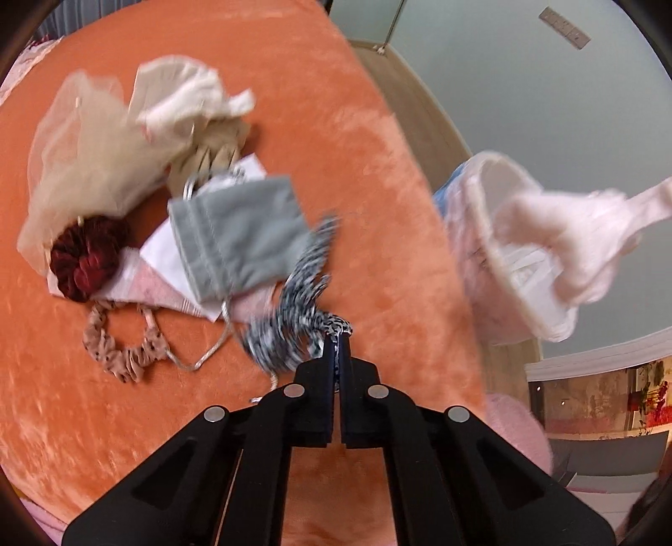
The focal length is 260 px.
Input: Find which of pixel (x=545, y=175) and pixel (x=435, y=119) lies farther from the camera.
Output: Pixel (x=435, y=119).
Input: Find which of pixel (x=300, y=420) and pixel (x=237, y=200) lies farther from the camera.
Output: Pixel (x=237, y=200).
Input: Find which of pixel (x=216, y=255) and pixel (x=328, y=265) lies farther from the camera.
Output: Pixel (x=328, y=265).
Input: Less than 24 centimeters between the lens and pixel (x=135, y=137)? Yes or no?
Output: Yes.
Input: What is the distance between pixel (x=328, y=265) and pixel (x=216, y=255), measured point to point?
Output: 8.2 centimeters.
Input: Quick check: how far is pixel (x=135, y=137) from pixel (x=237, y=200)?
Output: 8.9 centimeters.
